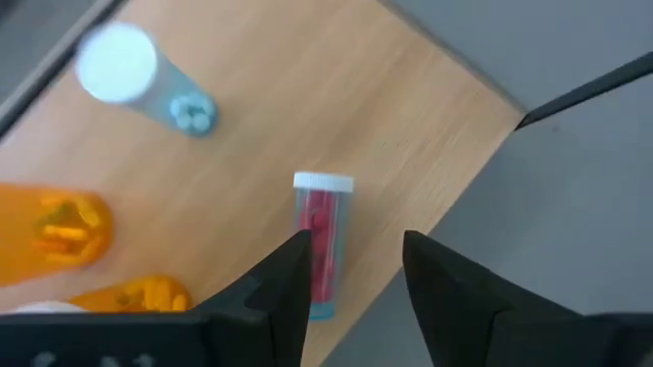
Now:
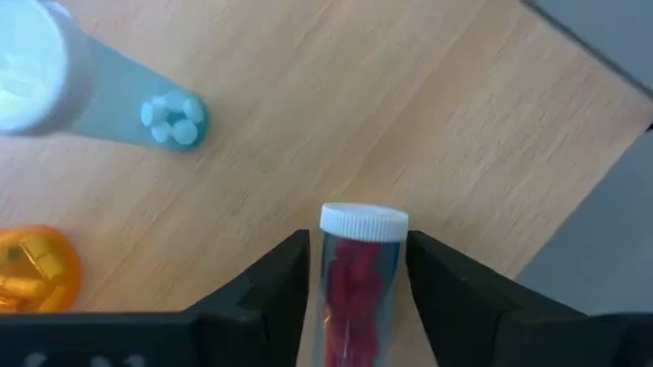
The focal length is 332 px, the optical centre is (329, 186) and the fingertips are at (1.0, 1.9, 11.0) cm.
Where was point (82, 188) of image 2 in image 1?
[119, 162]
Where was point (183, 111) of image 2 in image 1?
[201, 107]
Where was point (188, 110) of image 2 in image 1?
[205, 106]
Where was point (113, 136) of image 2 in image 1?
[159, 118]
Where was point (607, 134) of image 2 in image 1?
[490, 130]
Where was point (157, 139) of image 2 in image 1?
[181, 126]
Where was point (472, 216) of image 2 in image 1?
[403, 186]
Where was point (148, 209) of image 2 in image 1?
[171, 178]
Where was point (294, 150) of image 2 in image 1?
[279, 136]
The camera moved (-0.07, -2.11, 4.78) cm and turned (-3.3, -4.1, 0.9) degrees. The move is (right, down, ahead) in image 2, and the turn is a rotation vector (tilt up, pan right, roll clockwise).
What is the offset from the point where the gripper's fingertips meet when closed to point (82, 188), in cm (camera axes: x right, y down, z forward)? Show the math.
Same point in image 1: (119, 162)
Lens distortion: small
Without the rotation = (119, 162) rotated by (3.3, 4.1, -0.9) degrees = (149, 147)
Shift in x = 149 - 82 = 67 px
Pixels from centre = 149 - 329 = -180 px
Depth = (focal length * move right - pixels from centre * move ahead) / shift = (332 * (-0.07) - (-180) * 4.78) / 67 = (-23.24 - (-860.4)) / 67 = 837.16 / 67 = 12.5 cm
Right of the camera ~ -9.5 cm
Down from the camera ~ 0.1 cm
From the fingertips = (right, down, depth) - fingertips = (-9.5, 0.1, 12.5) - (1.0, 1.9, 11.0) = (-10.5, -1.8, 1.5) cm
Between the fingers? no
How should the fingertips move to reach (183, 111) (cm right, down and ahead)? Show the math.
Same point in image 1: (201, 107)
Lens distortion: small
Without the rotation = (201, 107) rotated by (3.3, 4.1, -0.9) degrees = (225, 91)
Shift in x = 225 - 183 = 42 px
Pixels from centre = 225 - 329 = -104 px
Depth = (focal length * move right - pixels from centre * move ahead) / shift = (332 * (-0.07) - (-104) * 4.78) / 42 = (-23.24 - (-497.12)) / 42 = 473.88 / 42 = 11.3 cm
Right of the camera = (x - centre x) * depth / focal length = (183 - 329) * 11.3 / 332 = -5.0 cm
Down from the camera = (y - centre y) * depth / focal length = (111 - 186) * 11.3 / 332 = -2.6 cm
From the fingertips = (right, down, depth) - fingertips = (-5.0, -2.6, 11.3) - (1.0, 1.9, 11.0) = (-6.0, -4.5, 0.3) cm
Between the fingers? no
